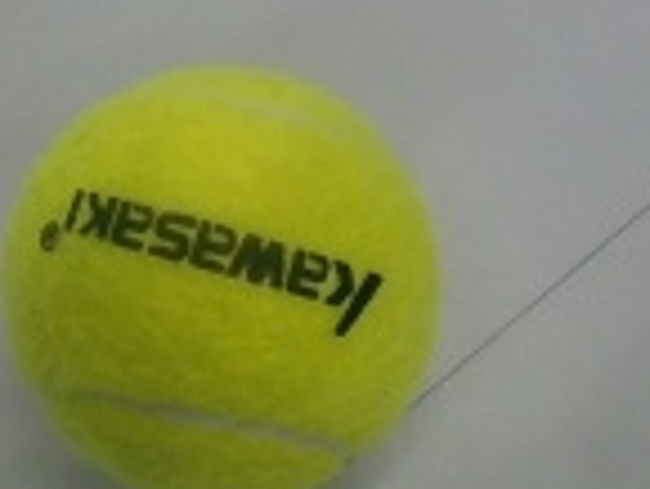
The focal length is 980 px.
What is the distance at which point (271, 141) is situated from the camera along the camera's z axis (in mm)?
129

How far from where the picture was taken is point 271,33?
20.2 cm

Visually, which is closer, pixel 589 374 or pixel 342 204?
pixel 342 204

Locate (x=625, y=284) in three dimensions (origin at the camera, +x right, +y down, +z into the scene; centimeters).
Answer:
(6.1, 0.8, 20.1)

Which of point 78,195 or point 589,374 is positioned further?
point 589,374

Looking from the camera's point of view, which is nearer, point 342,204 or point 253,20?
point 342,204

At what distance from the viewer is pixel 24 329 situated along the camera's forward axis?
13.4cm

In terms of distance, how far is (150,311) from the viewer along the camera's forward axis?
0.12 m

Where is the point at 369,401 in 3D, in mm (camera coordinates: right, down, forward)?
(6, 21, 134)

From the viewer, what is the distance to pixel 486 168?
203 mm

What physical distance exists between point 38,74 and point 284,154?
8.3cm

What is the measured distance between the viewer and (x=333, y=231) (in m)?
0.13

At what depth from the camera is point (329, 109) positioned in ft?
0.46

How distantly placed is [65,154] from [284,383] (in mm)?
44

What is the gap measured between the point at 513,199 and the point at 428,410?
4.7 centimetres

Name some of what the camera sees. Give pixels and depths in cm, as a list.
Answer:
- fuzzy yellow felt tennis ball (221, 284): 12.2 cm

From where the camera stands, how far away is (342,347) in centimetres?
12.7

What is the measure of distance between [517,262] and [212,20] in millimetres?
80
